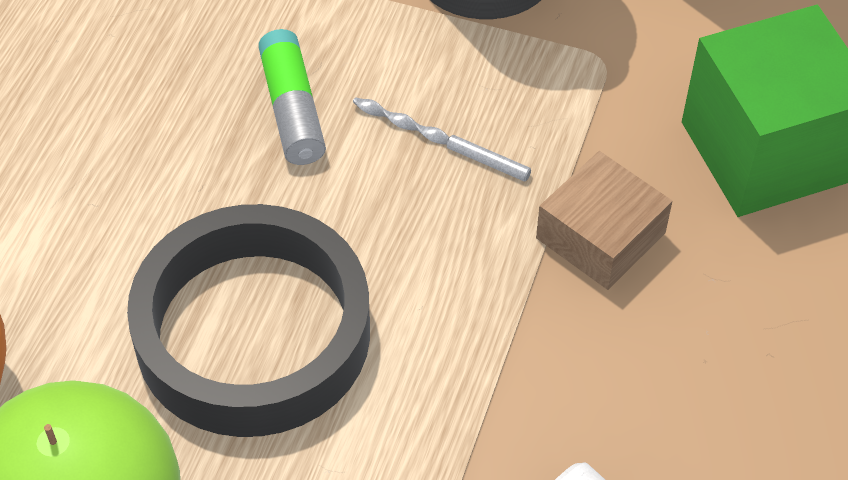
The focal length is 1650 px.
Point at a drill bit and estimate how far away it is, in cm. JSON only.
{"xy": [450, 141], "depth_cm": 72.3}
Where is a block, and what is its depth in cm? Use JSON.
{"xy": [603, 219], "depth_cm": 67.8}
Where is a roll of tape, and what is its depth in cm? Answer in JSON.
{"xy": [235, 242], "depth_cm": 68.4}
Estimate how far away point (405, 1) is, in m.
0.780
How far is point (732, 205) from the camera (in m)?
0.711
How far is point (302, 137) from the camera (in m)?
0.708
